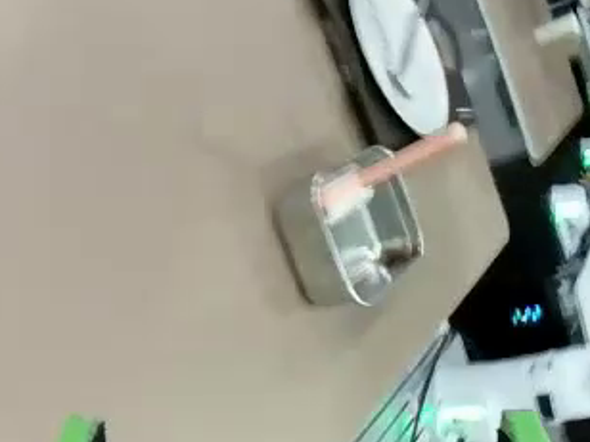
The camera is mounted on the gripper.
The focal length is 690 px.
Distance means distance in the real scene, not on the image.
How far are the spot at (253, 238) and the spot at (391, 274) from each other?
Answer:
Straight line: 0.155 m.
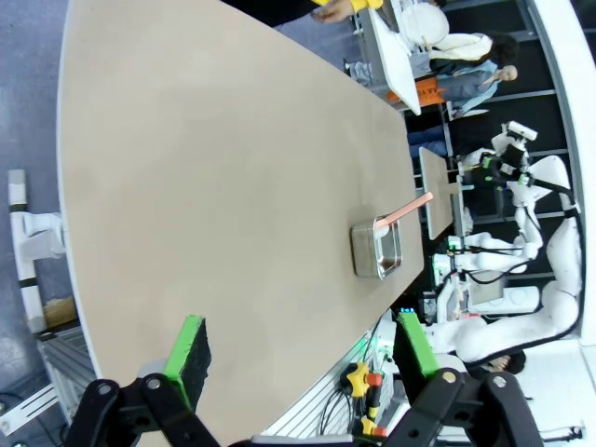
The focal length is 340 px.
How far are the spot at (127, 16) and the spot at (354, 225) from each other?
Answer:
Straight line: 0.555 m.
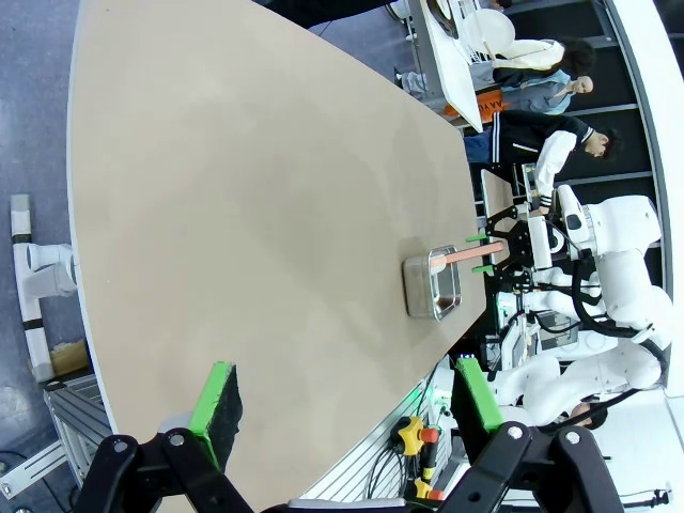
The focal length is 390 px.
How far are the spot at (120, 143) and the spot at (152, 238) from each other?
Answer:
Straight line: 0.082 m.
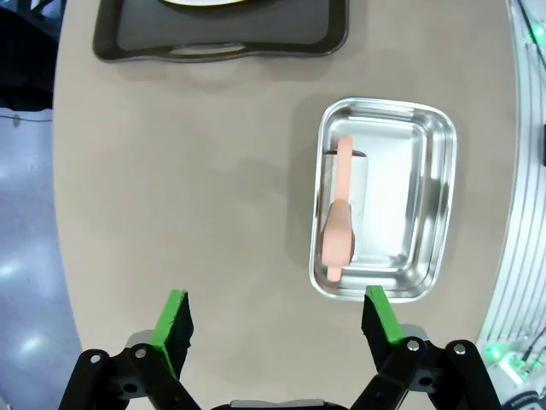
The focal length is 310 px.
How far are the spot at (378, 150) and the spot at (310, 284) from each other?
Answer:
Straight line: 0.163 m.
